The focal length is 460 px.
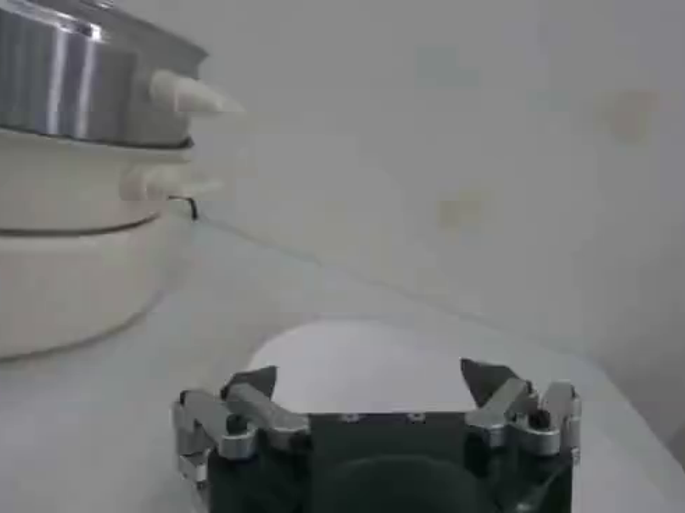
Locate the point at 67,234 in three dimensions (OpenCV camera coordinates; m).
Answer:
(-0.172, -0.013, 0.291)

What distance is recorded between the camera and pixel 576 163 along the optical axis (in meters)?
0.566

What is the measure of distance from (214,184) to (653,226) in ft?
1.753

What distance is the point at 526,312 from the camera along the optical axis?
62.7 centimetres

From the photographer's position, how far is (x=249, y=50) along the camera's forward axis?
60.8 cm

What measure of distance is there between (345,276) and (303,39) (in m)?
0.310

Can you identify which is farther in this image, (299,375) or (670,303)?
(670,303)

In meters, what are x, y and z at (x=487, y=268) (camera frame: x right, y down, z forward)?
(0.196, 0.016, 0.619)

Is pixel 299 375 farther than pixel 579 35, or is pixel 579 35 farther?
pixel 579 35

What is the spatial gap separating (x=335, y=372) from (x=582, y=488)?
0.673ft

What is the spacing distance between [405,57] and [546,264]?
32.1 centimetres

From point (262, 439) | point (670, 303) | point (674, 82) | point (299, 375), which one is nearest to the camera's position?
point (262, 439)

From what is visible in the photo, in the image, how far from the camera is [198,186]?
13.08 inches

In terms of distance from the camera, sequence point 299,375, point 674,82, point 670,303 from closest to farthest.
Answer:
point 299,375 → point 674,82 → point 670,303

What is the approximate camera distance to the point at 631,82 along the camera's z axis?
0.533m

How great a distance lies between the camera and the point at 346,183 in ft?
2.040

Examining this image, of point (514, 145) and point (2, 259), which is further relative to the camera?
point (514, 145)

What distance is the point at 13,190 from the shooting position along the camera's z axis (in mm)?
258

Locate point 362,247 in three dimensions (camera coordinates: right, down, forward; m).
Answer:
(0.027, -0.012, 0.641)

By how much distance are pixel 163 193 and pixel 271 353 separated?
0.458ft

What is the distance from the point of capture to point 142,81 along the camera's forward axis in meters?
0.291

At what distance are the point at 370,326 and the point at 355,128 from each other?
283mm

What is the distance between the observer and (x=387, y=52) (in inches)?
22.50
